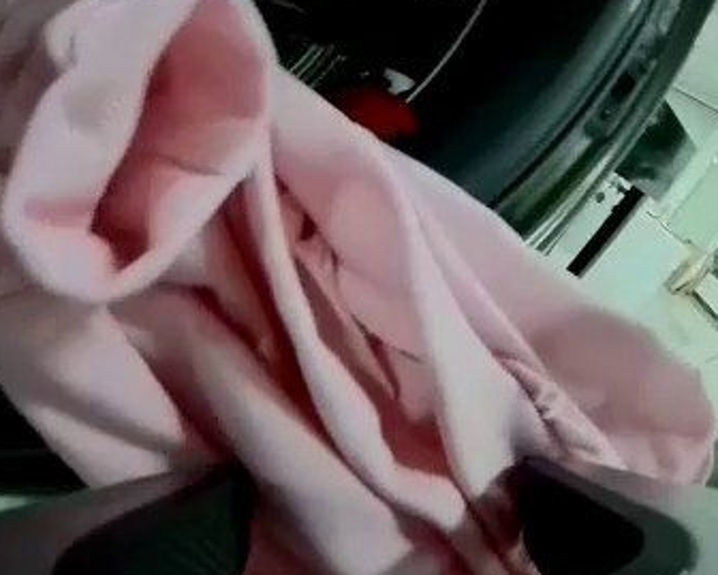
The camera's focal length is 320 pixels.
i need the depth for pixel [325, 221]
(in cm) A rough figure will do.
11
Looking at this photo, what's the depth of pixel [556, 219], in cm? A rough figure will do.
19
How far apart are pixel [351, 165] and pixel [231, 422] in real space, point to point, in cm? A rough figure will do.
9
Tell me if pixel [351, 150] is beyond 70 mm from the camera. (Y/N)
Y
